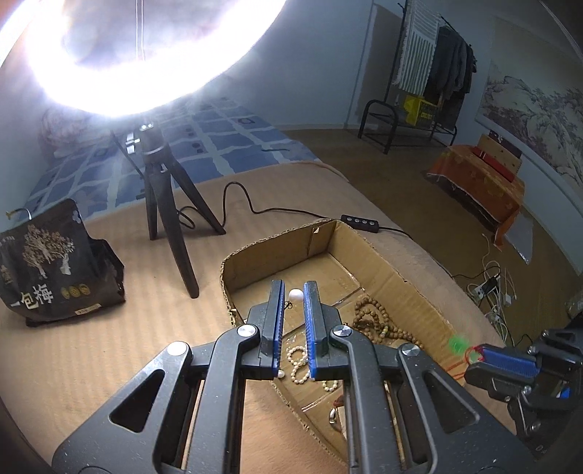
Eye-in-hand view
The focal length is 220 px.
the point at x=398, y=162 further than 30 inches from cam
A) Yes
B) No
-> A
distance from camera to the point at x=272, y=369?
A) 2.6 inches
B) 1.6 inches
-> A
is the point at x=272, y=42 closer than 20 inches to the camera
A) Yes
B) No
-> B
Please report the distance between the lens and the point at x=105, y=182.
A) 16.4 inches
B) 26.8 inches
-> A
